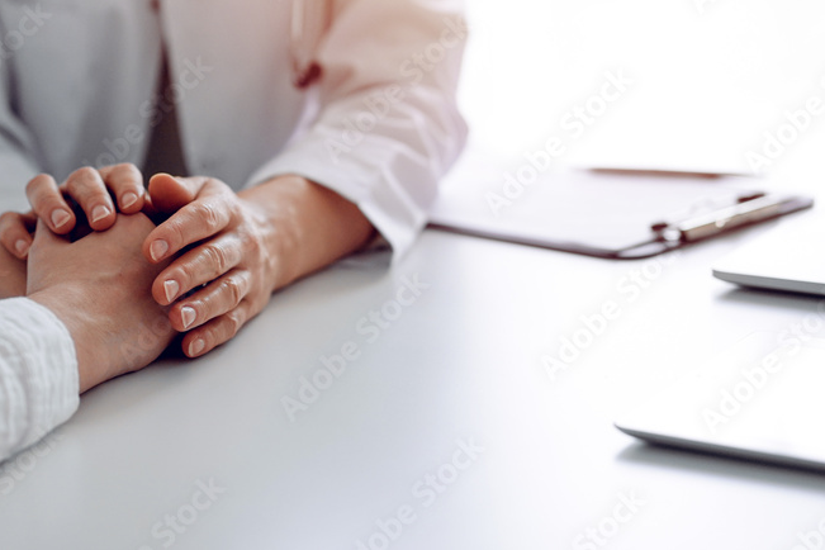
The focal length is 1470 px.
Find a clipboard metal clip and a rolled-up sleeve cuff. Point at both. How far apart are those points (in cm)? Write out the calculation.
Clipboard metal clip: pixel (725, 218), depth ≈ 102.8 cm
Rolled-up sleeve cuff: pixel (354, 190), depth ≈ 100.3 cm
Gap across the image ≈ 26.2 cm
Depth gap = 102.8 − 100.3 = 2.5 cm
Total distance = √(gap across the image² + depth gap²) = √(26.2² + 2.5²) = 26.3 cm
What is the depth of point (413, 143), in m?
1.072
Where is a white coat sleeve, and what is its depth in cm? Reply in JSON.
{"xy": [387, 0], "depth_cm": 114.7}
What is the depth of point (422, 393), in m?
0.783
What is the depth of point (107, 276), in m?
0.850
